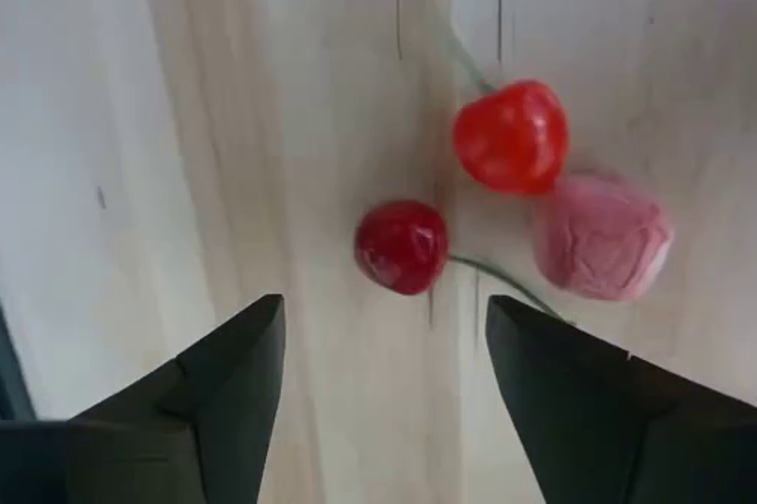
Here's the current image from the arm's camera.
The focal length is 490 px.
Query: With y pointing up, when moving the mouse from the bright red cherry at column 512, row 137 to the dark red cherry at column 400, row 245, is the vertical offset negative or positive?
Result: negative
Query: Trimming the picture strip by strip from its top, does the dark red cherry at column 400, row 245 survive longer than the bright red cherry at column 512, row 137?
Result: yes
